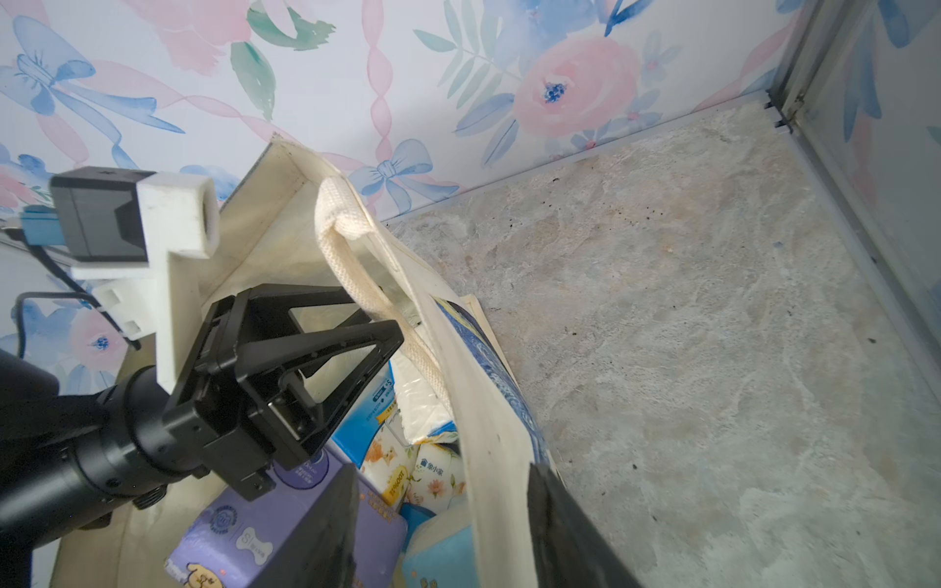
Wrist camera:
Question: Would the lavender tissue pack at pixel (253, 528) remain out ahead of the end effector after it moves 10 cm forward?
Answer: no

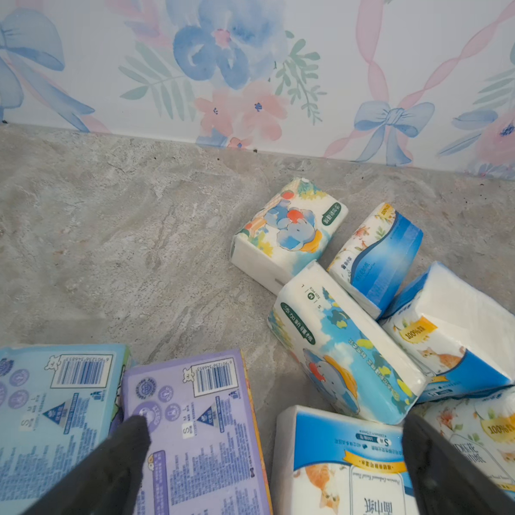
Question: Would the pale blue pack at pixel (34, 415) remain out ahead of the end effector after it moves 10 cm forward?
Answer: no

